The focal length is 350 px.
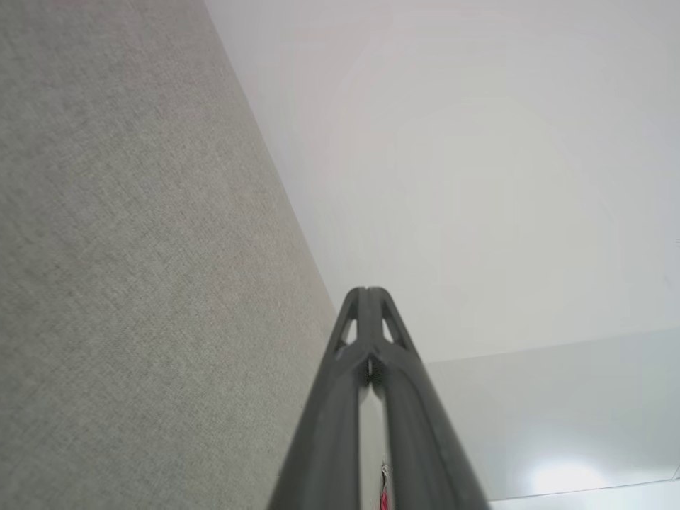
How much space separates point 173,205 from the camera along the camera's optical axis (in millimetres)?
224

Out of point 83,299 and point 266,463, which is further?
point 266,463

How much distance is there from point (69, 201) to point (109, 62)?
9.3cm

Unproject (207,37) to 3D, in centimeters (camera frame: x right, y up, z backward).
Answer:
(-12.3, 20.1, -32.0)

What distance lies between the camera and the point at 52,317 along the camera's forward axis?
14.8cm

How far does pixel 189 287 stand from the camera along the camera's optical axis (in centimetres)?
22.2

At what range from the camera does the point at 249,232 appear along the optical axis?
0.31 meters

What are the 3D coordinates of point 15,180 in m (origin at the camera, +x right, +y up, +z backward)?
(-0.129, 0.030, -0.142)

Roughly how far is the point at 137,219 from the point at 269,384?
6.49 inches

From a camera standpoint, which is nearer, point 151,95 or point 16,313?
point 16,313

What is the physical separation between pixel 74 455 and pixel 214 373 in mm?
87

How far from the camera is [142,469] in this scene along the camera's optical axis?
0.578 ft

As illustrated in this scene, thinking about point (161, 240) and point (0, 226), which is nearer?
point (0, 226)

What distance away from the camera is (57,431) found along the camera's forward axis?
0.14 metres

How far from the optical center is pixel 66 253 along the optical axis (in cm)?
15.7

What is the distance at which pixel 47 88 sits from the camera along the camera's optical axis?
0.526ft

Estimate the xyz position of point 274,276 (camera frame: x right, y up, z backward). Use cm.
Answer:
(-6.2, -2.0, -33.4)

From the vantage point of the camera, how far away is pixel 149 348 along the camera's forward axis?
188 millimetres

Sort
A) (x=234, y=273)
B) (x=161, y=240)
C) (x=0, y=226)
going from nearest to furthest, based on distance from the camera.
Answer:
(x=0, y=226)
(x=161, y=240)
(x=234, y=273)

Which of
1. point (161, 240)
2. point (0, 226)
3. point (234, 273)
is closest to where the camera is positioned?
point (0, 226)

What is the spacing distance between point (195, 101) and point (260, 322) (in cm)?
18.3

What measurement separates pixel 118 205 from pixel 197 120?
4.61 inches

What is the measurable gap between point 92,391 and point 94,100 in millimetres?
143
